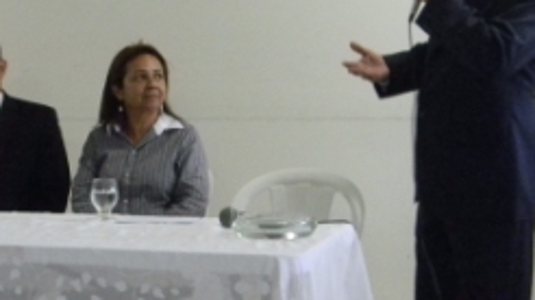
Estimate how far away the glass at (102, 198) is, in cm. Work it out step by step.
Edges: (104, 177), (104, 219)
True size ≈ 12.3 cm
Apparent size = 219 - 177 = 42 px
Focal length ≈ 1150 px
Distance = focal length · true size / apparent size = 1150 · 12.3 / 42 = 336.8 cm
